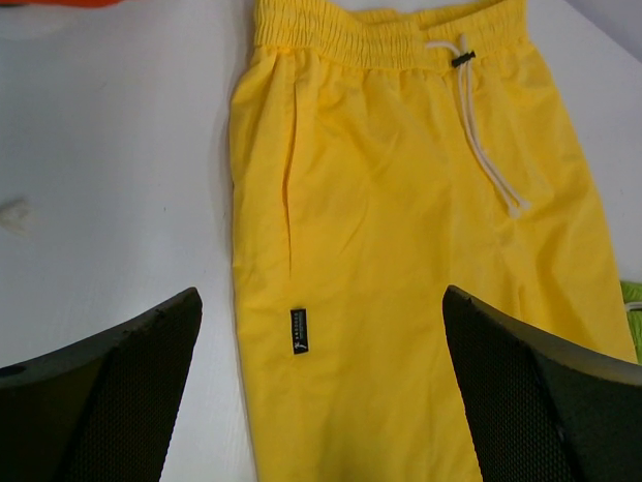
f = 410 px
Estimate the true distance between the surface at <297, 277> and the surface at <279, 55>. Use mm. Looks like 186 millimetres.
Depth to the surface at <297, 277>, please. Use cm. 34.1 centimetres from the camera.
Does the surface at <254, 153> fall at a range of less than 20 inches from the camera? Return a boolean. True
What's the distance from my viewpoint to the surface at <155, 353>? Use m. Roughly 0.111 metres.
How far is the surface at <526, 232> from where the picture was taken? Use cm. Roughly 48.5 centimetres.
